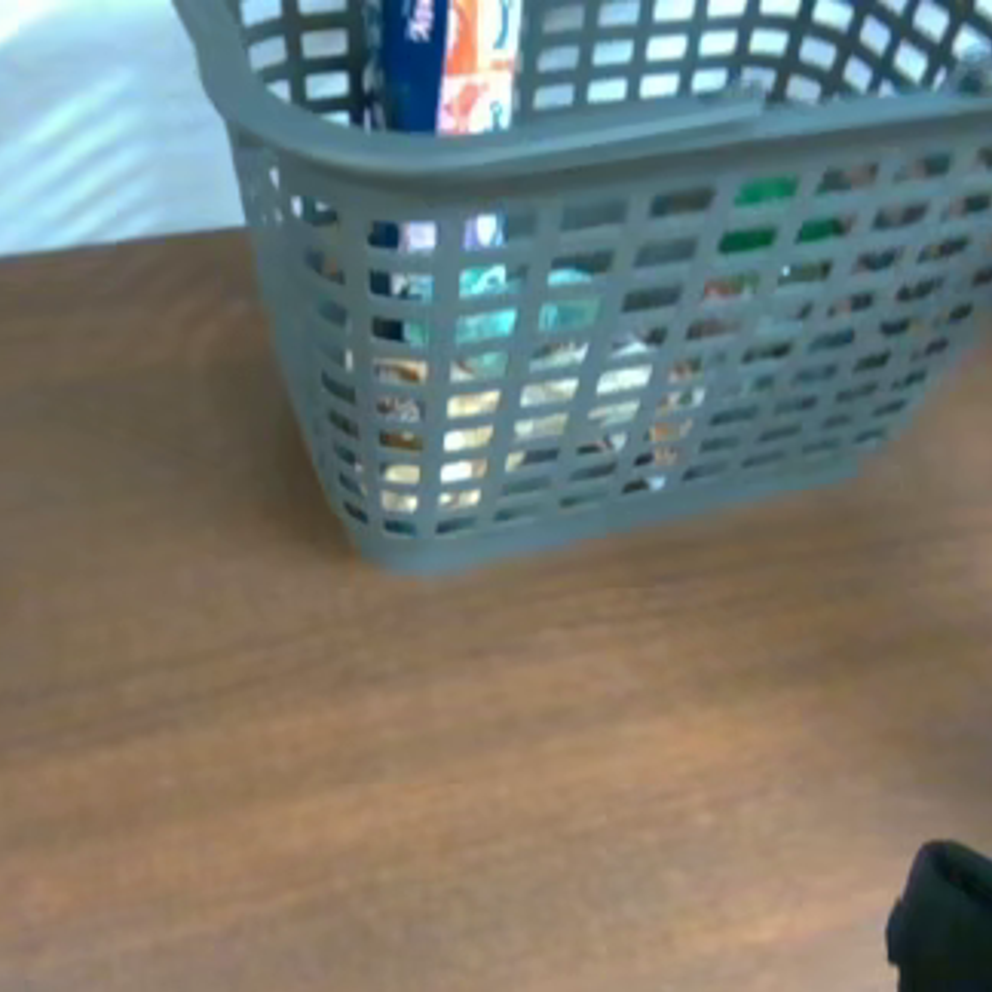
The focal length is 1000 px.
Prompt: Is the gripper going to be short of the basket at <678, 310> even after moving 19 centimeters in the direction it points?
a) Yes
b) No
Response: a)

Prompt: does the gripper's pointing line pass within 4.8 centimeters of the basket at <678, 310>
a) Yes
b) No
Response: b)

